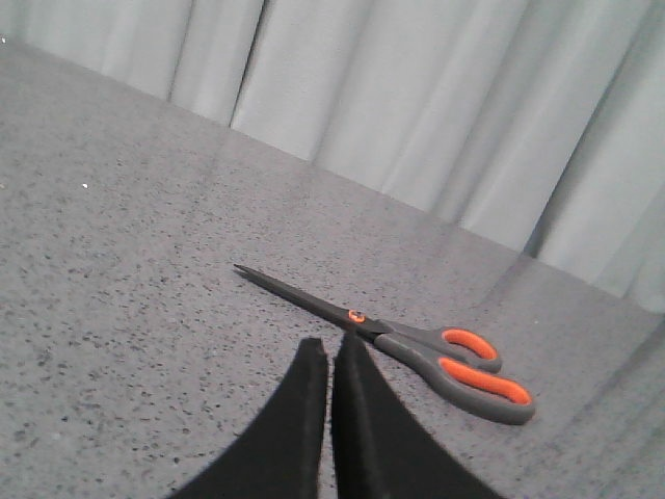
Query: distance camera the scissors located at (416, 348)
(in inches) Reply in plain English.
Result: Depth: 12.1 inches.
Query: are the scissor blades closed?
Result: Yes, the blades are together, or very nearly so.
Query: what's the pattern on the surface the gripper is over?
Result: It's grey with fine light and dark speckles, like granite.
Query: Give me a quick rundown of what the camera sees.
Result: A pair of dark scissors with orange accents is lying on a grey speckled surface, with a pale, folded curtain-like backdrop behind it. Two dark gripper fingers poke up from the bottom edge of the frame. Nothing else is on the surface.
